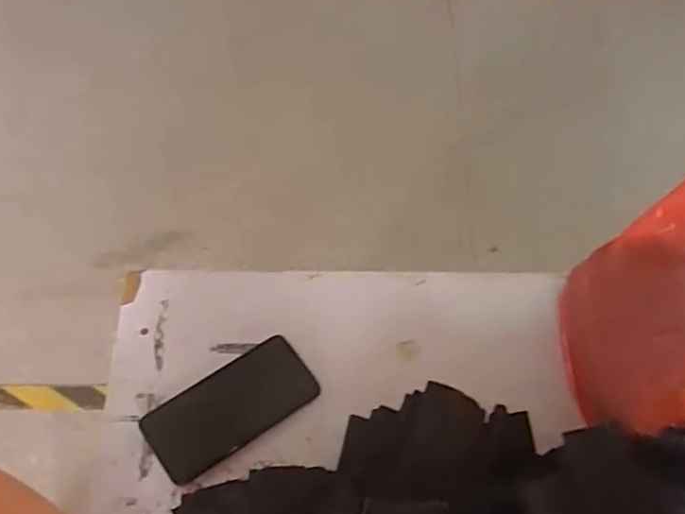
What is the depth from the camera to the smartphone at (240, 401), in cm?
64.3
